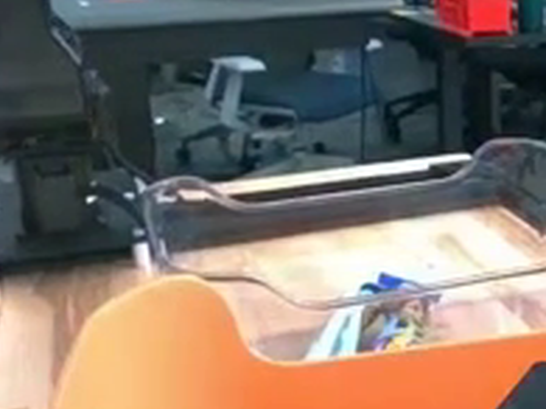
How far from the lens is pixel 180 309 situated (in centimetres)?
36.2

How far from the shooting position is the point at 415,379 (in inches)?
15.46

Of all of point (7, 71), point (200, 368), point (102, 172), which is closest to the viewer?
point (200, 368)

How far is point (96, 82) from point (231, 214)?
0.160 m

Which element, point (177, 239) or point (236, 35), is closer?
point (177, 239)

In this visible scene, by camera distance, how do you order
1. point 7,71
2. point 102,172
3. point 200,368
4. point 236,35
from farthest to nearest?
point 236,35, point 102,172, point 7,71, point 200,368

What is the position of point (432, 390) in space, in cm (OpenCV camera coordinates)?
(7.0, 8.2, 39.4)

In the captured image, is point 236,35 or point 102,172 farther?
point 236,35

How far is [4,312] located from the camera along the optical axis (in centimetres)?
69.5

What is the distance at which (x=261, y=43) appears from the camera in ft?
3.999

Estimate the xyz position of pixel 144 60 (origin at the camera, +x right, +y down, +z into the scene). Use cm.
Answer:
(-15.0, -17.8, 119.8)

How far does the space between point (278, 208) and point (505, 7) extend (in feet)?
6.611

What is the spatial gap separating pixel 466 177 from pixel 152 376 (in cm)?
53.9

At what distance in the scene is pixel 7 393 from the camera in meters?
0.564

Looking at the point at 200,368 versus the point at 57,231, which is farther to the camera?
the point at 57,231

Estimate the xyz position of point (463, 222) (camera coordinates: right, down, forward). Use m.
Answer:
(0.169, 0.016, 0.795)

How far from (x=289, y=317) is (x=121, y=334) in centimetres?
28.0

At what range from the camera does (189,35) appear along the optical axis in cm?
120.1

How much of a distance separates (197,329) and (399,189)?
0.484 meters

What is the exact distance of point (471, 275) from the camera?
25.77 inches

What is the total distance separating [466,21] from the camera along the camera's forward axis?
2647 millimetres

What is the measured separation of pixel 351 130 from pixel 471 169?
2.590 m

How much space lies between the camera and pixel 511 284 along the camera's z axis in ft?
2.084
